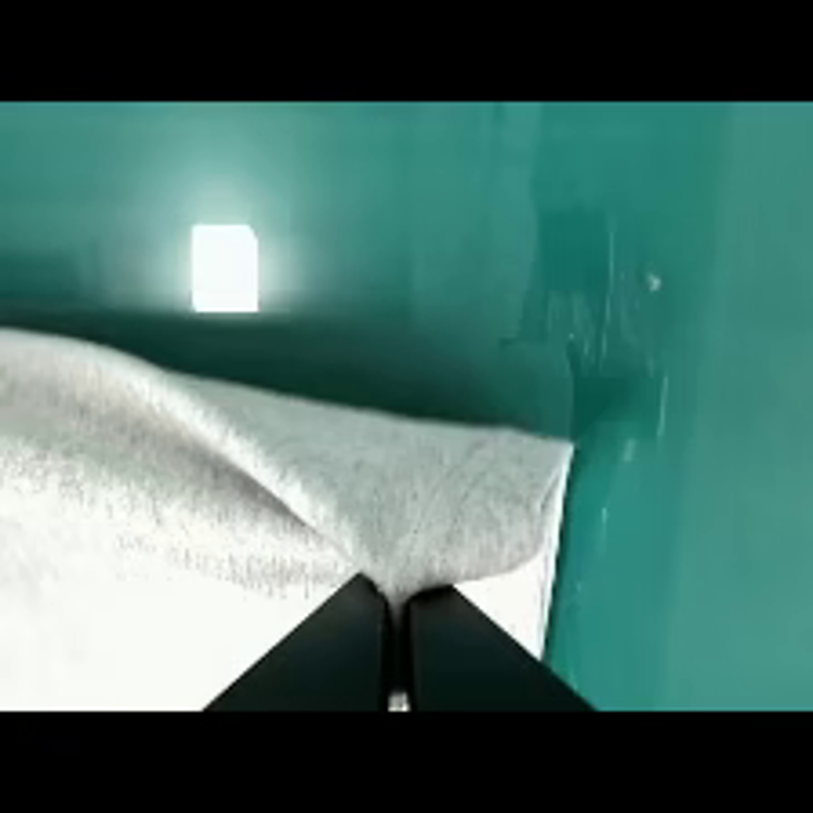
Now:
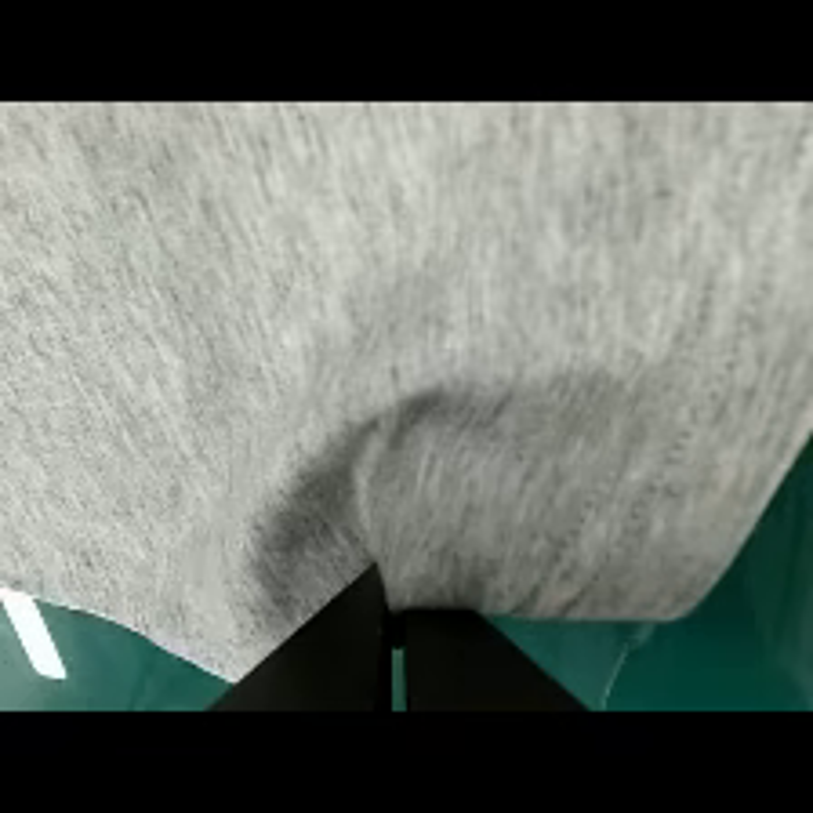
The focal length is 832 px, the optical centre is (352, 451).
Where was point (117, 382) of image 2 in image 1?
out of view
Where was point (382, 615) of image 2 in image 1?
on the gripper
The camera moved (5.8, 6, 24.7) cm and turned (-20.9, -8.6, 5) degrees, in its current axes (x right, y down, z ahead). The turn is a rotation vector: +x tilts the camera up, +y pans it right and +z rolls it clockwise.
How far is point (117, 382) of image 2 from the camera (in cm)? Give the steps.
Same point in image 1: out of view, so can't triangulate
Estimated depth: about 15.3 cm
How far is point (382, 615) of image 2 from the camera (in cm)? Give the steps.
Same point in image 1: it moves with the camera, so can't triangulate
Estimated depth: about 13.8 cm
